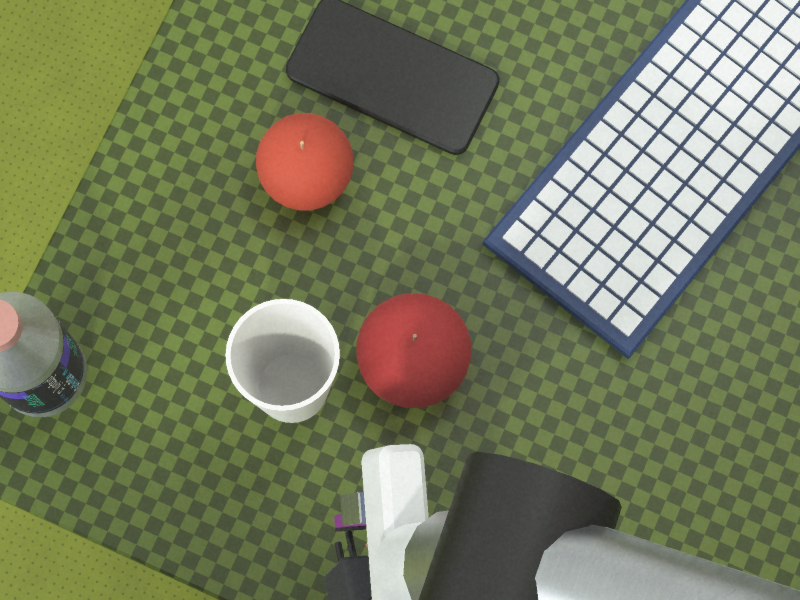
Operator: Tell me how far into the scene the point at column 382, row 79 sits, measured from the camera.
Robot: roughly 1.26 metres
Operator: Say the depth of the phone at column 393, row 75.
Robot: roughly 1.26 metres
Operator: Which is nearer to us in this shot, the plug at column 349, row 574 or the keyboard at column 662, row 168?
Robot: the plug
Operator: Checking: how far is the cup at column 283, row 358 from my camera right now?
Robot: roughly 1.22 metres
Operator: What's the spatial distance between the plug at column 349, row 574 and the keyboard at column 662, row 168?
Robot: roughly 0.38 metres
Operator: How far back from the lens is the point at column 332, row 435?
Robot: roughly 1.21 metres
Operator: what's the real distance the cup at column 283, row 358 to the phone at column 393, row 75
Robot: roughly 0.22 metres
